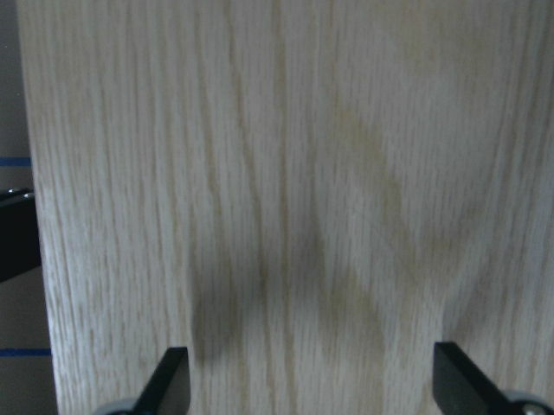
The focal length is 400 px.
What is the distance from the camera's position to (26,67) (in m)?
0.148

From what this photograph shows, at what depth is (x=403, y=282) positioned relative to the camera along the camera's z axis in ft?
0.542

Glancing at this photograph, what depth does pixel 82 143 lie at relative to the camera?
0.502 feet

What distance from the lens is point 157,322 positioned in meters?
0.166

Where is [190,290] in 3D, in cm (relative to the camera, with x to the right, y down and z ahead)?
(-3.6, 3.3, 16.4)

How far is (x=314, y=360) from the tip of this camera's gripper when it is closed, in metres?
0.012

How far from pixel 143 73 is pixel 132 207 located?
51 mm

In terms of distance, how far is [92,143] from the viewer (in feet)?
0.503

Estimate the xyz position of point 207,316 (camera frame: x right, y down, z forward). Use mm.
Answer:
(-29, 44, 166)

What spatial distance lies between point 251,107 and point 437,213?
0.084m

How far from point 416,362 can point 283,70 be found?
0.435 feet

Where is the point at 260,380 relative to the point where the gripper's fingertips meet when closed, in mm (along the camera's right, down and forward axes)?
(-19, 16, 11)

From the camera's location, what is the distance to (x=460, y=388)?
0.121 metres

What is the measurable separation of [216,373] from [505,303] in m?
0.125

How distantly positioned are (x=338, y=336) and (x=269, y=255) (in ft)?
0.151

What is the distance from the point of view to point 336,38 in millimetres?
148

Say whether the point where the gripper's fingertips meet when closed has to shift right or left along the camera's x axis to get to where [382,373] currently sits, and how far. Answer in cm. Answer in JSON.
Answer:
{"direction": "right", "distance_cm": 3.2}

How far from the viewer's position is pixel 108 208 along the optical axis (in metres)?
0.158

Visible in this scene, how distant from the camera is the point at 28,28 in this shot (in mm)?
145

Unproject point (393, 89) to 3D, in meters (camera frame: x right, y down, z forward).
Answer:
(0.044, -0.045, 0.152)

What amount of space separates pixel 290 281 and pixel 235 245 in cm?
2.7
